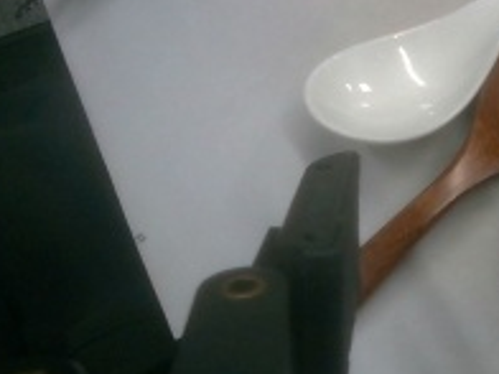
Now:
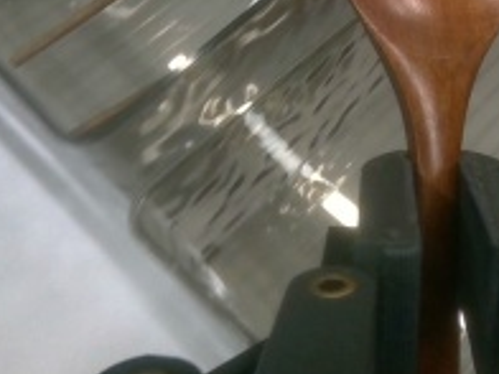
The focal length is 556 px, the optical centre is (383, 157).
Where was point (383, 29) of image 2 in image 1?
moved
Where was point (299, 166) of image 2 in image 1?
out of view
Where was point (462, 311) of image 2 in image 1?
on the gripper
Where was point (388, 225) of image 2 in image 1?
on the gripper
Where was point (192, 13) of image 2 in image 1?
out of view
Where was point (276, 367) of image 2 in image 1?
on the gripper
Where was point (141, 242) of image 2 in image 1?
out of view
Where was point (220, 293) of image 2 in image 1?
out of view
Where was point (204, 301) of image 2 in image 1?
out of view
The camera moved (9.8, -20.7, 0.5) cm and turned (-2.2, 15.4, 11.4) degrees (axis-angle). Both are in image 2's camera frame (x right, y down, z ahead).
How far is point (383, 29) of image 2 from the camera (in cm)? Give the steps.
In image 1: it moved, so can't triangulate
Estimated depth: about 8.3 cm
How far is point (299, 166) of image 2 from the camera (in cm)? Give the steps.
In image 1: out of view, so can't triangulate
Estimated depth: about 24.9 cm
